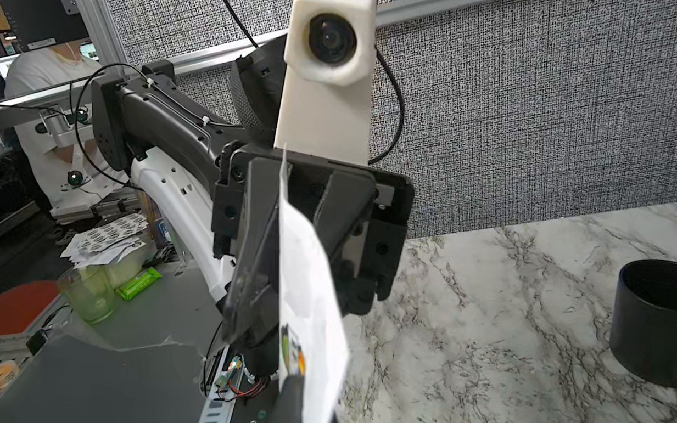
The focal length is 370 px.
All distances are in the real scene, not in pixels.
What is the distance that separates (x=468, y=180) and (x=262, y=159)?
68.6 cm

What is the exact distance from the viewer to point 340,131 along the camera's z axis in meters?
0.16

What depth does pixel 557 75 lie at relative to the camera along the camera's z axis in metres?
0.69

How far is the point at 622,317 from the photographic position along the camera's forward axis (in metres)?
0.45

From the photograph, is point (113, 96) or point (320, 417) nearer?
point (320, 417)

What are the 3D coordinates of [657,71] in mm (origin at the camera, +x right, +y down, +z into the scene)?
(551, -230, 683)

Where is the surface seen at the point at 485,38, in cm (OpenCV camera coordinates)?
(25.7, -28.8, 66.5)

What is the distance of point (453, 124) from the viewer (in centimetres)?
73.6

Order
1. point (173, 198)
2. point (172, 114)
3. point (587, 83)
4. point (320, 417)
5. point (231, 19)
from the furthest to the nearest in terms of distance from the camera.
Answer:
point (587, 83)
point (231, 19)
point (173, 198)
point (172, 114)
point (320, 417)

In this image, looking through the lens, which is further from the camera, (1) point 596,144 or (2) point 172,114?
(1) point 596,144

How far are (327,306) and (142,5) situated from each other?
74.7cm

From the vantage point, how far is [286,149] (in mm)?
165

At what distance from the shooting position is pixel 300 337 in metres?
0.10

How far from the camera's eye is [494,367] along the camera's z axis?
49.9 cm

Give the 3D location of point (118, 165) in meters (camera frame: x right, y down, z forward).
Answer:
(-0.265, -0.052, 0.419)

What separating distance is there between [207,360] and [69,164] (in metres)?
1.16

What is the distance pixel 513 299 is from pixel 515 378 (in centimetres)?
13.5

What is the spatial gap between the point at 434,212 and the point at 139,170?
0.60 meters

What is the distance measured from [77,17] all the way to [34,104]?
0.650 feet

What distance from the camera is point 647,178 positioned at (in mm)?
774

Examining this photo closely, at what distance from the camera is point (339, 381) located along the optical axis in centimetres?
7.3

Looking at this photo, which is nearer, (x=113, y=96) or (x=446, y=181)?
(x=113, y=96)

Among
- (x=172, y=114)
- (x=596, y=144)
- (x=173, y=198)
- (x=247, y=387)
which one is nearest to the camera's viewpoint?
(x=172, y=114)
